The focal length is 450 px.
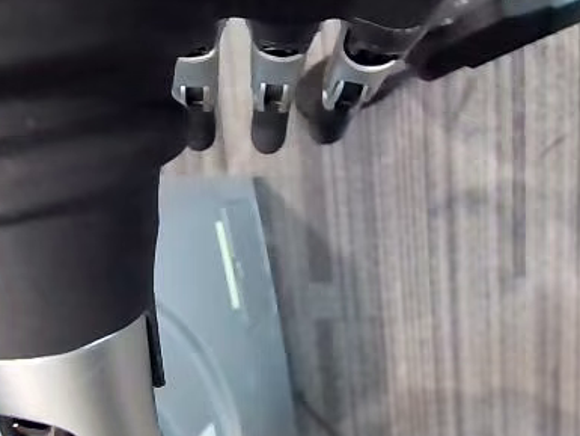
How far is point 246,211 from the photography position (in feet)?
1.707

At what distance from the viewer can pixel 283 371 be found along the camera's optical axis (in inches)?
22.34

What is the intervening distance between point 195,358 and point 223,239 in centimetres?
13.0

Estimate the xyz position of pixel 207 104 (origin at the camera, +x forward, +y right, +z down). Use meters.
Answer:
(0.154, -0.028, -0.038)

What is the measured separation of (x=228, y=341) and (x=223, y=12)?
1.281 ft

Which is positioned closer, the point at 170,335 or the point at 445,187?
the point at 170,335

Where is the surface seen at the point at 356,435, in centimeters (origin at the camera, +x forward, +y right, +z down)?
(61.1, 8.8, 29.1)

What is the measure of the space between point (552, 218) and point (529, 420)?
233mm

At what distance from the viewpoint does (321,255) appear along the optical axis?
23.00 inches

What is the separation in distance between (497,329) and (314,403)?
247mm

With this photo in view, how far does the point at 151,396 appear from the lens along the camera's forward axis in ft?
0.229

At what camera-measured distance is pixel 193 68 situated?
5.07 inches

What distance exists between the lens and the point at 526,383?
0.546 metres

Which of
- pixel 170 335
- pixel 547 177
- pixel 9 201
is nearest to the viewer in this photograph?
pixel 9 201

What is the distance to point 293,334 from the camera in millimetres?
612

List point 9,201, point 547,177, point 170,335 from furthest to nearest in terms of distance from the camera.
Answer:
1. point 547,177
2. point 170,335
3. point 9,201

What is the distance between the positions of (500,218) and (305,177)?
0.711 ft

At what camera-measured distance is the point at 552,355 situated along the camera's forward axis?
53.5 centimetres

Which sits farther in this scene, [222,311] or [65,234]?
[222,311]

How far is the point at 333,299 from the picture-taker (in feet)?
1.930

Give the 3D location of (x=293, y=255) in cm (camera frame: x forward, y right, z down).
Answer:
(59.5, 0.3, 4.9)

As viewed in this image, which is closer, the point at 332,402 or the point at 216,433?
the point at 216,433
